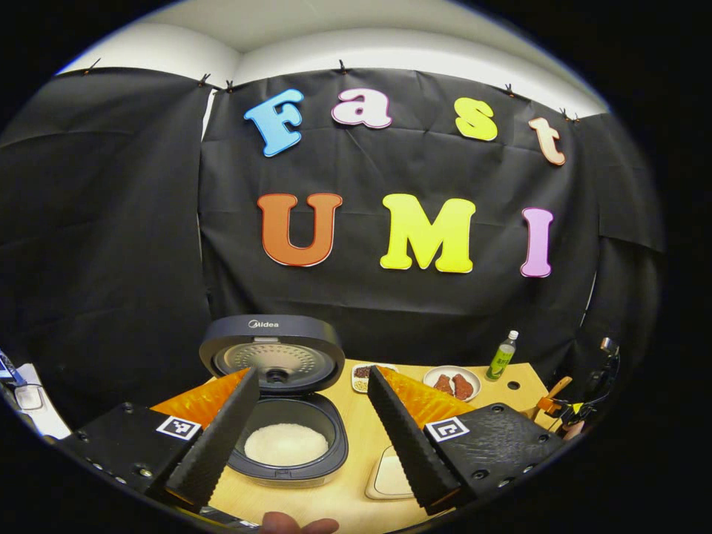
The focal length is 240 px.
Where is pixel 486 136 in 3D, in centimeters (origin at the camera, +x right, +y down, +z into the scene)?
(53.5, -57.7, 69.3)

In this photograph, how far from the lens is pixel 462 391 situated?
581mm

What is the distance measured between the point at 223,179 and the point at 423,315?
0.984 m

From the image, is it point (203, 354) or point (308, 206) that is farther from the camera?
point (308, 206)

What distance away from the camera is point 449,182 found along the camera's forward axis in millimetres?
767

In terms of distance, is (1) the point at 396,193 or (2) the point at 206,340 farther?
(1) the point at 396,193

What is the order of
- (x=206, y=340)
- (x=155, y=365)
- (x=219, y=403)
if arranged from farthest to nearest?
(x=155, y=365), (x=206, y=340), (x=219, y=403)

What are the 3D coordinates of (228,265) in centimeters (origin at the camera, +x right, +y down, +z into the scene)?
(-50.9, -1.1, 84.9)

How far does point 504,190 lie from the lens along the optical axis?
729mm

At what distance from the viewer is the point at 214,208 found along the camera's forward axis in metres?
0.811

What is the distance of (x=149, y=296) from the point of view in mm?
627

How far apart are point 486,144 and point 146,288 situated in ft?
4.696

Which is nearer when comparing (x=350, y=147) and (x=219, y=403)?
(x=219, y=403)

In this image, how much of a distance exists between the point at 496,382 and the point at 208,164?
4.785 ft

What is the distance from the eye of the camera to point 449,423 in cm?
6.7

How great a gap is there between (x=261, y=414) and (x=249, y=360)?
0.580ft

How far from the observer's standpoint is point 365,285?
844 millimetres

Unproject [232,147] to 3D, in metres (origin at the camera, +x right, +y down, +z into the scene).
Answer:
(-0.498, -0.580, 0.782)

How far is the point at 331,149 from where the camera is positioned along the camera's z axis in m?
0.779

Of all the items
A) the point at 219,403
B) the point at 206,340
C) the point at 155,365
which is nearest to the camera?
the point at 219,403

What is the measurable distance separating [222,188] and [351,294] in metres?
0.706

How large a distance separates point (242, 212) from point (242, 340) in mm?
731

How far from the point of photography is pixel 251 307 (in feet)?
2.916
